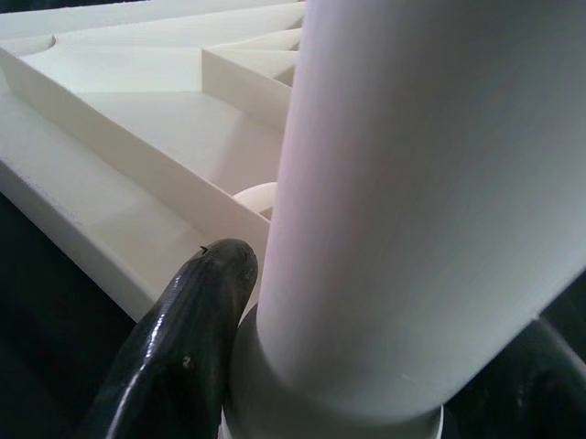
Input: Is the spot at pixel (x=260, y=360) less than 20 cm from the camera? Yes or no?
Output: Yes.
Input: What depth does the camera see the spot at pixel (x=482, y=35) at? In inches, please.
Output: ~1.5 in.
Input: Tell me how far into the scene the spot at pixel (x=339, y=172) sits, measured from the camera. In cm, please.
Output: ~4.9 cm.
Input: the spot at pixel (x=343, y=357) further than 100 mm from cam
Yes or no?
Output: No.
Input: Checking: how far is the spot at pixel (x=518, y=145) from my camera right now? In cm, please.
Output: ~4.1 cm.
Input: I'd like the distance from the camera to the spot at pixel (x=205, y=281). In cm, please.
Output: ~6.8 cm.
